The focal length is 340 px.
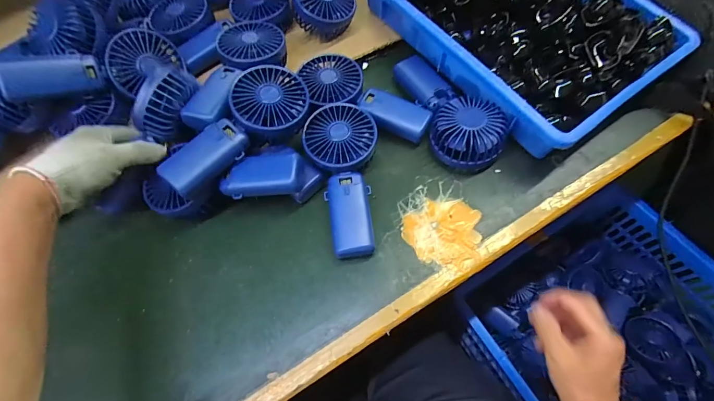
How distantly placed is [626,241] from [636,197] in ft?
0.365

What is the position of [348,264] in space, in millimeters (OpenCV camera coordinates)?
(-10, 71, 379)

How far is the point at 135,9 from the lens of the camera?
51.9 centimetres

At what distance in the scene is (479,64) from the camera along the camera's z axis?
1.296 feet

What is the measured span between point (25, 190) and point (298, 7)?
1.192 ft

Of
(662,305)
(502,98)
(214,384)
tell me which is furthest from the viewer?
(662,305)

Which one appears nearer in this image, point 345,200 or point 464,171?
point 345,200

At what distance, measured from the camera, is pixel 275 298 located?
1.218 ft

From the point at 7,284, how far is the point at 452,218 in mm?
399

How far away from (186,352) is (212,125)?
0.783ft

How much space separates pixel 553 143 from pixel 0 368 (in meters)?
0.508

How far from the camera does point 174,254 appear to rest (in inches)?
15.42

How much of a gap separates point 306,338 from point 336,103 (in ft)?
0.894

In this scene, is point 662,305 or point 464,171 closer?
point 464,171

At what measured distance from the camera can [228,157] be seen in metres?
0.369

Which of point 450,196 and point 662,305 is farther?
point 662,305

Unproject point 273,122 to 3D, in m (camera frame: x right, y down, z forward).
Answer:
(-0.092, -0.086, 0.377)

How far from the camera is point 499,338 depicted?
683 mm

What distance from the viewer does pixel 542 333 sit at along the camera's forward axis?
37.1 centimetres

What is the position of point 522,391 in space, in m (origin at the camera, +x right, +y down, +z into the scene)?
(0.265, 0.306, 0.548)

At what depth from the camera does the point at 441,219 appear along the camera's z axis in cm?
39.1

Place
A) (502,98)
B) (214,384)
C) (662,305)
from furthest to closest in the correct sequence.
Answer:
(662,305)
(502,98)
(214,384)

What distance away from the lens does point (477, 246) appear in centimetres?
37.8
